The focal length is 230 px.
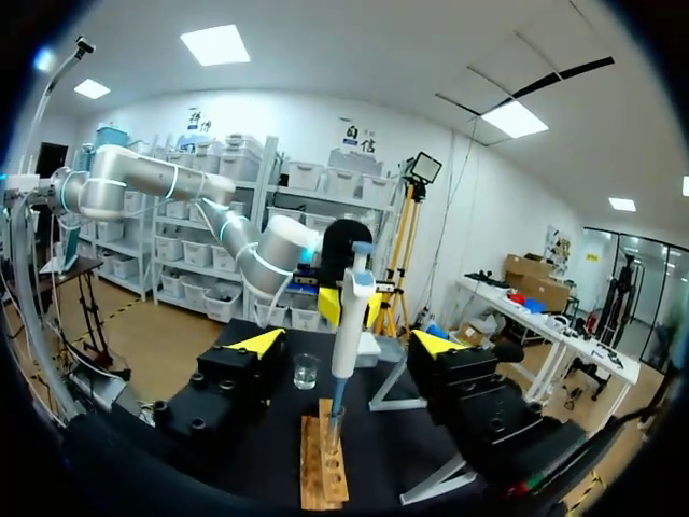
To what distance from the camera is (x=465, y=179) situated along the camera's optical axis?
8.506 feet

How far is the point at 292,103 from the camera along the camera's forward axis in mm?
2147

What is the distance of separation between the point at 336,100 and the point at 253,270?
99.28 inches

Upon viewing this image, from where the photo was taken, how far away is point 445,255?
2702mm

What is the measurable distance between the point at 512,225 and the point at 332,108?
3030 mm

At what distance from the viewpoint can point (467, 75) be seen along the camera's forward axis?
1295 mm

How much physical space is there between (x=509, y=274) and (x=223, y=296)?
3789mm

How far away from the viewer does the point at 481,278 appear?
2.163m

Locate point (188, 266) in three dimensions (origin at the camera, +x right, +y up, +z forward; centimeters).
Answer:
(-152.9, -14.1, 177.5)

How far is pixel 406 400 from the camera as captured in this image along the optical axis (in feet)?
1.661

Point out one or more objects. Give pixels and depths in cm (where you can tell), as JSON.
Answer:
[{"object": "rack", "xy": [322, 462]}, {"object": "pipette", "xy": [347, 318], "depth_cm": 19.6}]

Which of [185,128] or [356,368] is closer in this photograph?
[356,368]

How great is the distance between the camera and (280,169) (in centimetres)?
211.9

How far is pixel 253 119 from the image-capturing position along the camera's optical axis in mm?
2116

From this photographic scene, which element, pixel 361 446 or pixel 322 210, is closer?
pixel 361 446

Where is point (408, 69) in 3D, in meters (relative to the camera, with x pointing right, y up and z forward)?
(0.524, 1.613, 1.480)

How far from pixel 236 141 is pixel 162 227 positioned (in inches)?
59.63

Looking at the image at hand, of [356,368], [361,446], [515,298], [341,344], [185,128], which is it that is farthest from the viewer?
[185,128]
